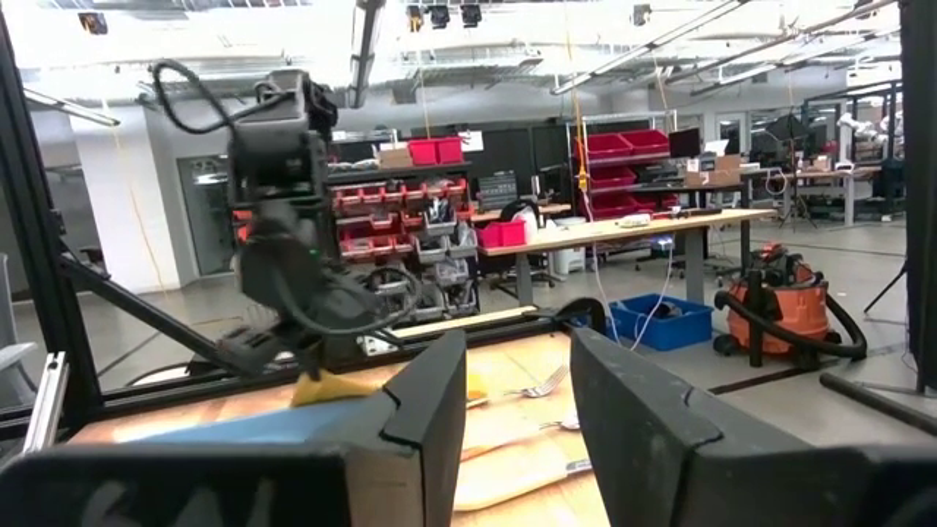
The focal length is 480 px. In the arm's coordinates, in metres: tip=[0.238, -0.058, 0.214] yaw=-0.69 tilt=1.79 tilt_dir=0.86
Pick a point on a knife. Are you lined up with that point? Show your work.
Knife: pixel (495, 495)
Where the gripper would land if lowered vertically: below the picture
Offset right in the picture ≈ -0.014 m
Offset up in the picture ≈ 0.274 m
Picture right, in the arm's axes = (cos(yaw), sin(yaw)) = (cos(-0.69), sin(-0.69)) = (0.771, -0.637)
Picture up, in the arm's axes = (-sin(yaw), cos(yaw)) = (0.637, 0.771)
Move = offset right × picture right + offset up × picture up = -0.014 × (0.771, -0.637) + 0.274 × (0.637, 0.771) = (0.164, 0.220) m
Goal = tip + move = (0.238, -0.058) + (0.164, 0.220) = (0.402, 0.162) m
Distance to move = √(0.164² + 0.220²) = 0.274 m
Lined up (within 0.02 m)? 0.274 ≥ 0.02, so no
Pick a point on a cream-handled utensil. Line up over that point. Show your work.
Cream-handled utensil: pixel (479, 448)
Where the gripper would land if lowered vertically: below the picture
Offset right in the picture ≈ -0.026 m
Offset up in the picture ≈ 0.354 m
Picture right, in the arm's axes = (cos(yaw), sin(yaw)) = (cos(-0.69), sin(-0.69)) = (0.771, -0.637)
Picture up, in the arm's axes = (-sin(yaw), cos(yaw)) = (0.637, 0.771)
Move = offset right × picture right + offset up × picture up = -0.026 × (0.771, -0.637) + 0.354 × (0.637, 0.771) = (0.205, 0.289) m
Goal = tip + move = (0.238, -0.058) + (0.205, 0.289) = (0.443, 0.231) m
Distance to move = √(0.205² + 0.289²) = 0.354 m
Lined up before the move (within 0.02 m)? 0.354 ≥ 0.02, so no
